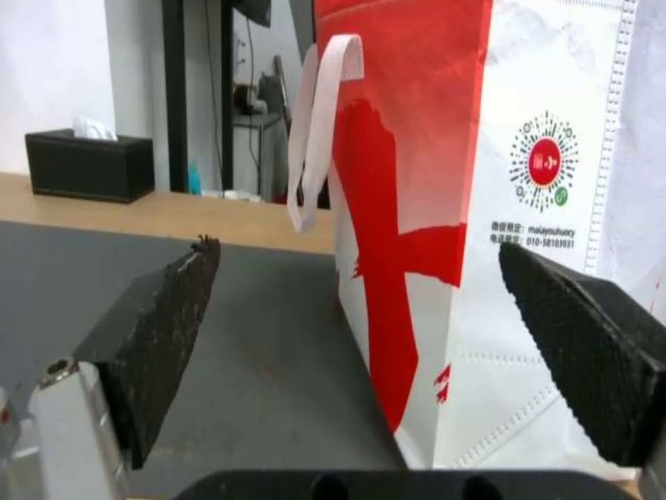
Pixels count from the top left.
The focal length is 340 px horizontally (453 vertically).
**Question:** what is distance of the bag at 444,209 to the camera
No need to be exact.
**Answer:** 23 centimetres

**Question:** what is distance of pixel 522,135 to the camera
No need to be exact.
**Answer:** 21 centimetres

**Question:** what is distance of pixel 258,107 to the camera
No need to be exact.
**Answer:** 215 centimetres

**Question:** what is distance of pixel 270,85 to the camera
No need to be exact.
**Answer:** 250 centimetres

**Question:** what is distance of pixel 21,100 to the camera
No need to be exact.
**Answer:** 78 centimetres

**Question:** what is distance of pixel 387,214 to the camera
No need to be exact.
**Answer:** 26 centimetres

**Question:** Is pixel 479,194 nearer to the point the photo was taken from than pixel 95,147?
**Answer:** yes

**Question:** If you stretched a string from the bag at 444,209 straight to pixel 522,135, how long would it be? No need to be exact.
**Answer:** 6 centimetres

